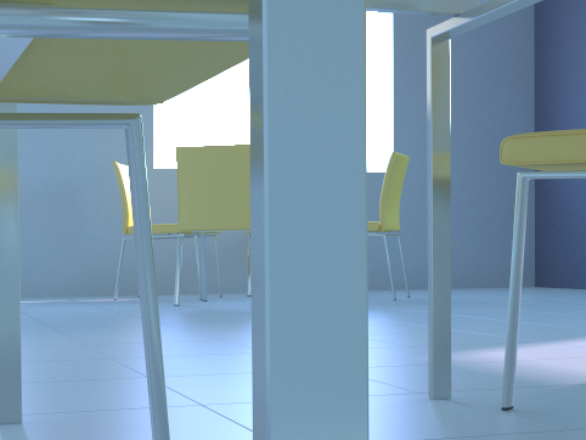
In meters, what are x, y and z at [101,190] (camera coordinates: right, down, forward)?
(-1.06, -0.16, 5.98)

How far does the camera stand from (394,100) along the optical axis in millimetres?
6584

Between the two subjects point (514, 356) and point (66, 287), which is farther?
point (66, 287)

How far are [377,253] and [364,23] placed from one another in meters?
6.22

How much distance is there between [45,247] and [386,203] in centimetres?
196

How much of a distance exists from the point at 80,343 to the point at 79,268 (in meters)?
3.28

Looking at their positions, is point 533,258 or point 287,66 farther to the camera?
point 533,258

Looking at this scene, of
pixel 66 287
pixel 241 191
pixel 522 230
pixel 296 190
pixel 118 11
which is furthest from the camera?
pixel 66 287

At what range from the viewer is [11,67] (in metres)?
0.65

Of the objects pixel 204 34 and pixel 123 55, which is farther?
pixel 123 55

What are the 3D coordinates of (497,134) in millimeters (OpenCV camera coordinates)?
(1283, -534, 6813)

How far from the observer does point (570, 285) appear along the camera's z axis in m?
6.50

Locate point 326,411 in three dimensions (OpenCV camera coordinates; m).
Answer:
(0.01, 0.06, 0.31)

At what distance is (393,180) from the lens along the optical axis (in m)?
5.14

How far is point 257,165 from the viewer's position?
315 mm

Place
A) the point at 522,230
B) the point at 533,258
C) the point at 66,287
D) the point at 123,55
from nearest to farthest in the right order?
the point at 123,55, the point at 522,230, the point at 66,287, the point at 533,258

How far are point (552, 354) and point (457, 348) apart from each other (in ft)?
0.80

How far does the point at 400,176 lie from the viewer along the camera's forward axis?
5.24 metres

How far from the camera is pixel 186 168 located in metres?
4.73

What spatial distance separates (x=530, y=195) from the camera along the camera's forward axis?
688cm

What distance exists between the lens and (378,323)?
11.1ft

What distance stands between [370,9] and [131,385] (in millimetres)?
749

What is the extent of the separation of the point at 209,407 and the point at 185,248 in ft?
15.2
